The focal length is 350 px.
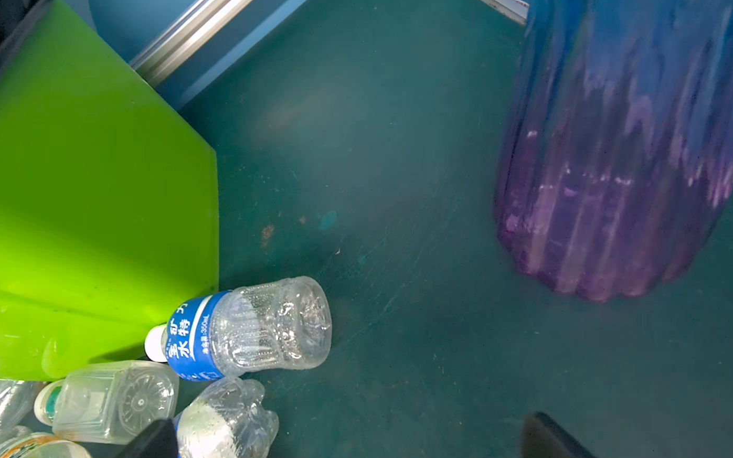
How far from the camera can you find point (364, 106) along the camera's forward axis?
371 millimetres

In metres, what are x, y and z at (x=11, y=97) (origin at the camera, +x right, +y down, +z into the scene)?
(-0.223, -0.077, 0.205)

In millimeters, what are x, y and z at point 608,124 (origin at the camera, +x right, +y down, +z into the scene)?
(77, -31, 121)

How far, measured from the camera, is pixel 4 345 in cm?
25.6

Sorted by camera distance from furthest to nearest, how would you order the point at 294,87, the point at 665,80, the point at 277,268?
the point at 294,87, the point at 277,268, the point at 665,80

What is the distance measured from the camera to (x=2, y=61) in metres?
0.20

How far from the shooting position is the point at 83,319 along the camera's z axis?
25.7 cm

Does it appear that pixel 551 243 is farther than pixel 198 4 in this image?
No

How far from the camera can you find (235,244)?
1.182 ft

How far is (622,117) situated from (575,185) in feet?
0.11

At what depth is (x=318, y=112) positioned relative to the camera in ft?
1.30

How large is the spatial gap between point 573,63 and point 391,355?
20.2 cm

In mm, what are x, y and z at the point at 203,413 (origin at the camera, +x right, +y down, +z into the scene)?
(-110, 115, 227)

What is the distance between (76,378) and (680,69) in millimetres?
417

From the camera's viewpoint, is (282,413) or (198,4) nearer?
(282,413)

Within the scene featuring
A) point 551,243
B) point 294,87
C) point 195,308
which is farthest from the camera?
point 294,87

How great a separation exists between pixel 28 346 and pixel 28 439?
0.229 ft

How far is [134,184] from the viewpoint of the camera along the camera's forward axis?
0.923 ft

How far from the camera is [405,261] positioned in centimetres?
28.5

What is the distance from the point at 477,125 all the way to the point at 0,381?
529 mm

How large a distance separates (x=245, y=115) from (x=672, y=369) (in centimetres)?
45.2

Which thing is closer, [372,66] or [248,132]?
[372,66]

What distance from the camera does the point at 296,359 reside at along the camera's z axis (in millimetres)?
231
